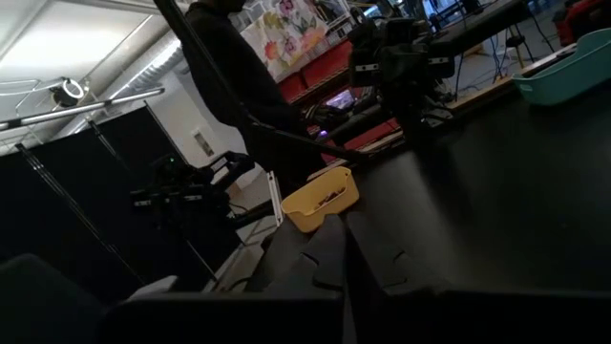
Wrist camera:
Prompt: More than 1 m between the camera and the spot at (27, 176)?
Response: Yes.

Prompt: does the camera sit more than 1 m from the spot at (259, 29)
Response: Yes.

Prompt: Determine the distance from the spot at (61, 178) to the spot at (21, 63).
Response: 2.01 m.

